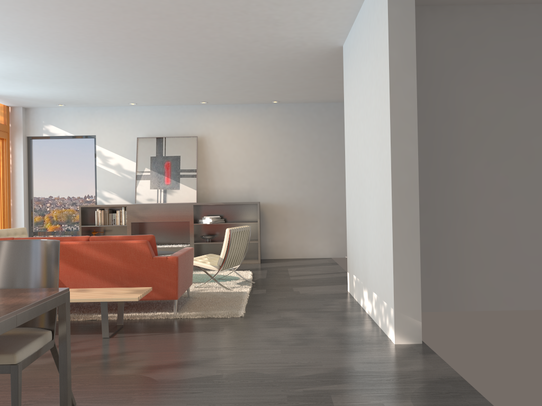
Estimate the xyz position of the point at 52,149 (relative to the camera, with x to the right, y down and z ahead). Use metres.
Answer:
(-4.45, -1.01, 9.56)

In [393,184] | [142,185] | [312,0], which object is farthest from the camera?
[142,185]

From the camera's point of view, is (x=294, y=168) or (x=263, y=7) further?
(x=294, y=168)

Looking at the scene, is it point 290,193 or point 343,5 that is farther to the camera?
point 290,193

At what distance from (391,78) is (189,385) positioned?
2.74 m

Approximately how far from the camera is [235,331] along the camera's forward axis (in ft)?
13.9

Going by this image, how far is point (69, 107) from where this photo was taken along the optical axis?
945cm

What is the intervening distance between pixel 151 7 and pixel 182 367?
11.4 ft

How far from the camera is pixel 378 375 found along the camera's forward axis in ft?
10.2

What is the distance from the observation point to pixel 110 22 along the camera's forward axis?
5118 millimetres

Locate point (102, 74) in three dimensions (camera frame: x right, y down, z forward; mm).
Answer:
(-2560, -1893, 7151)

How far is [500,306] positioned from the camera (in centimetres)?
481

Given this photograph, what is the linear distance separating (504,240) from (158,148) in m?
6.62

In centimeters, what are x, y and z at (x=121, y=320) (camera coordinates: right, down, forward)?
(-143, 116, 448)

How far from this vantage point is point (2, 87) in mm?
7800

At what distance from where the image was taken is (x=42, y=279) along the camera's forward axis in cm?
272

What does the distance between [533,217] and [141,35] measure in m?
4.77

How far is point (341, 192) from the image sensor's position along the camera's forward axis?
950 centimetres

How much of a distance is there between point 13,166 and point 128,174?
7.41 ft

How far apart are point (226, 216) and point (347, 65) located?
4.51 metres

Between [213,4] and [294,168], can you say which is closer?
[213,4]

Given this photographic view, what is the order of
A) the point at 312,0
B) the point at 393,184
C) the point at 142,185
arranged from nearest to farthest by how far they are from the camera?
1. the point at 393,184
2. the point at 312,0
3. the point at 142,185

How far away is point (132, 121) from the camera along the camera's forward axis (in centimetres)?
950
